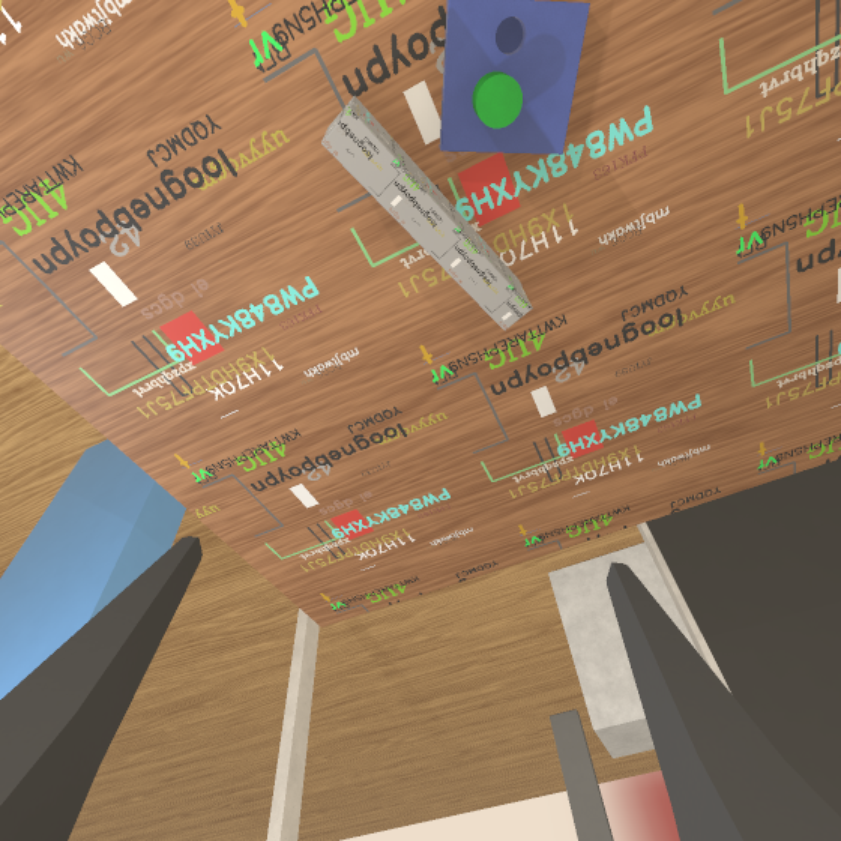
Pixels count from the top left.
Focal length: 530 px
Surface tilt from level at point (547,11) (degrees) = 0
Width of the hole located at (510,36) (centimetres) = 2.1
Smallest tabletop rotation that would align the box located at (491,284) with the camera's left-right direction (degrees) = 46
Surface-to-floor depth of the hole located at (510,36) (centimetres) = 1.1
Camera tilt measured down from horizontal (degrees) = 52
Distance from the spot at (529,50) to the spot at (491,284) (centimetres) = 15.9
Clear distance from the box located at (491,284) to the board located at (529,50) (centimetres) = 2.1
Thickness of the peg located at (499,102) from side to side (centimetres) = 3.3
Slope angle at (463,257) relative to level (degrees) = 0
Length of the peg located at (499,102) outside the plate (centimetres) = 2.0
